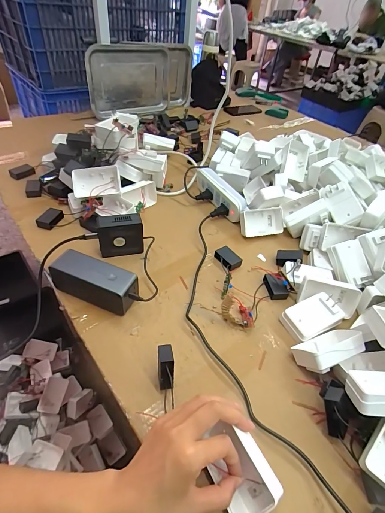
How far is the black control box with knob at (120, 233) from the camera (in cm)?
52.1
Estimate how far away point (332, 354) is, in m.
0.394
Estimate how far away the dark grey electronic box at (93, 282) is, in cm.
45.1
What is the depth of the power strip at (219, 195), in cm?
66.5
